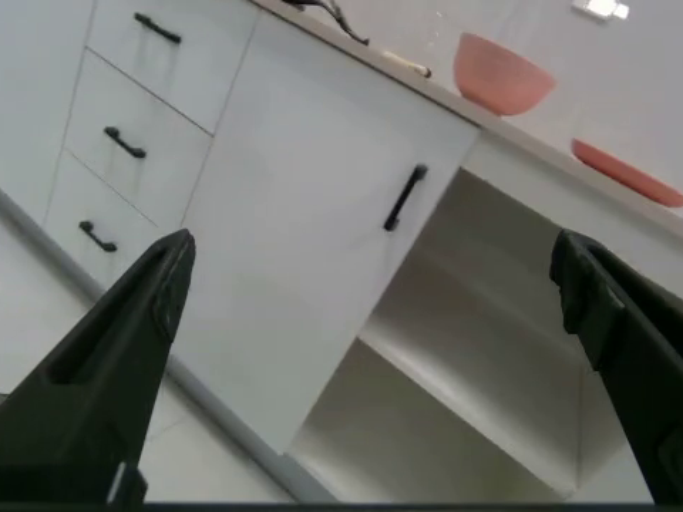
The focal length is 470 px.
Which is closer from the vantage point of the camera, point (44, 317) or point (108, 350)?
point (108, 350)

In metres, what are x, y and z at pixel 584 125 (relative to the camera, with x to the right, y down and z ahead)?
(0.542, -0.292, 1.037)

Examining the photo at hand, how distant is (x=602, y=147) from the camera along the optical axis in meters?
1.014

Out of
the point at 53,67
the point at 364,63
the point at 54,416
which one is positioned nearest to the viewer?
the point at 54,416

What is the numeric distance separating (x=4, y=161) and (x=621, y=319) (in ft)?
4.491

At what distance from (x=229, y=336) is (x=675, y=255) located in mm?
680

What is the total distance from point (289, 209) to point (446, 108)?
285mm

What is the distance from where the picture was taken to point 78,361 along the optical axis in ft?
0.270

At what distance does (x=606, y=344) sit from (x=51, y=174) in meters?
1.191

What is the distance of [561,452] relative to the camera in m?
0.659

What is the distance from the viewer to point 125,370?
8.6 centimetres

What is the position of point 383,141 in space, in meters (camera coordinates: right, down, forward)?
(0.057, -0.158, 0.644)

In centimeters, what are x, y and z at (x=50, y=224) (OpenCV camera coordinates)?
(-67.2, -7.4, 107.1)

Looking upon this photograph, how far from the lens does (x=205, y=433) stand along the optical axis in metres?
0.921

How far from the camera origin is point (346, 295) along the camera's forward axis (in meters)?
0.713

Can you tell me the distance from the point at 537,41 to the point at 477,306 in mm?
622

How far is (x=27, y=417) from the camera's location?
6.9 cm

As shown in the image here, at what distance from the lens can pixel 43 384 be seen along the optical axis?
2.96 inches

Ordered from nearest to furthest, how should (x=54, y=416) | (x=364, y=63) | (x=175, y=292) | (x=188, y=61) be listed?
(x=54, y=416) < (x=175, y=292) < (x=364, y=63) < (x=188, y=61)

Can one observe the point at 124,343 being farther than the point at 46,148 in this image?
No

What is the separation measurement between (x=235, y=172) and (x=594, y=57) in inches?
32.06

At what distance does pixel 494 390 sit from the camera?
0.725m

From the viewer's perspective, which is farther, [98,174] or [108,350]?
[98,174]
